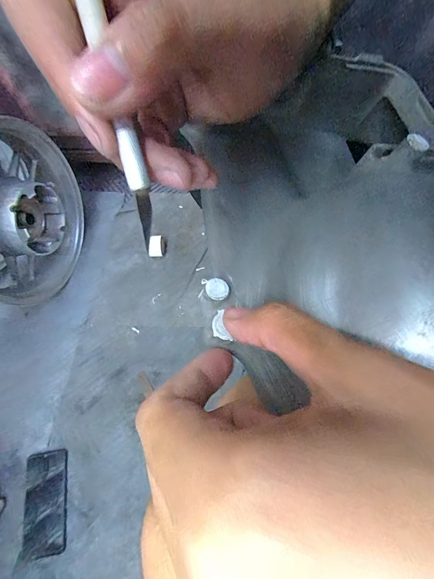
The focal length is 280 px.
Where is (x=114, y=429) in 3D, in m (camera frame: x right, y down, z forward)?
(-0.210, 0.288, 0.584)

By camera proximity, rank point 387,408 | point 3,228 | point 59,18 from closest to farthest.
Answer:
point 387,408 < point 59,18 < point 3,228

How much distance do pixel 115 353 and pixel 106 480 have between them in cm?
24.2

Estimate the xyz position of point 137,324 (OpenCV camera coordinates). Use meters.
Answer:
(-0.187, 0.081, 0.665)

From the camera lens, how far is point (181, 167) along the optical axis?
0.353 ft

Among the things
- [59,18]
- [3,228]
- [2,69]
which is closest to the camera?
[59,18]

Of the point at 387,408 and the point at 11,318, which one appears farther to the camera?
the point at 11,318

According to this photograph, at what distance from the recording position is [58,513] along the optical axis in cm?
52.9

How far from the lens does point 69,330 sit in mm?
667

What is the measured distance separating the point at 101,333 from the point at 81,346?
51 mm

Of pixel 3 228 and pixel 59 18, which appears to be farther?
pixel 3 228

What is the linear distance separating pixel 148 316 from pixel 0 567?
1.640 feet

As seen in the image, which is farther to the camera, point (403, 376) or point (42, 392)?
point (42, 392)

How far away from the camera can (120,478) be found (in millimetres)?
543

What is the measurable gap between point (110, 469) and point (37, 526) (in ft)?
0.508

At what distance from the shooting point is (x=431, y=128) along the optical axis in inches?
6.82

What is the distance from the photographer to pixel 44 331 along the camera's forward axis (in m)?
0.669

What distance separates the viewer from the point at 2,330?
67.0 centimetres

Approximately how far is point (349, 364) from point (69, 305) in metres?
0.730

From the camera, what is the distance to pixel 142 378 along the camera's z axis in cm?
61.4

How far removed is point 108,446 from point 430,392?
25.26 inches

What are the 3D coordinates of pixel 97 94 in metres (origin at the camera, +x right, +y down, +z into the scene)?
(-0.035, -0.057, 0.083)

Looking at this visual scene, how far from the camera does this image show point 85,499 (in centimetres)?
53.2
